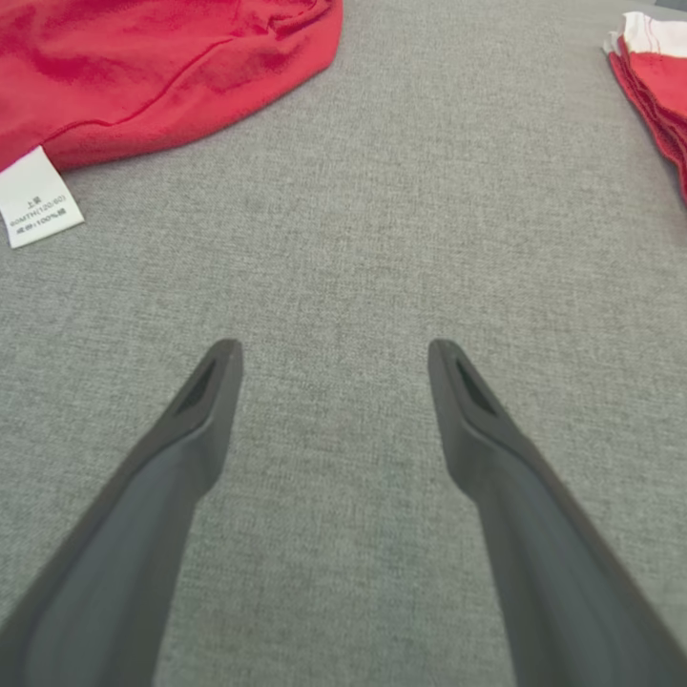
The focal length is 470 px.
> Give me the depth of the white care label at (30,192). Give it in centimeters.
17 centimeters.
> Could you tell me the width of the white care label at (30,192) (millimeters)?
26 millimeters.
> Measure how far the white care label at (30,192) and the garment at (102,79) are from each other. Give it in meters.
0.06 meters.
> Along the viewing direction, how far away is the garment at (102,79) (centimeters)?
19 centimeters.
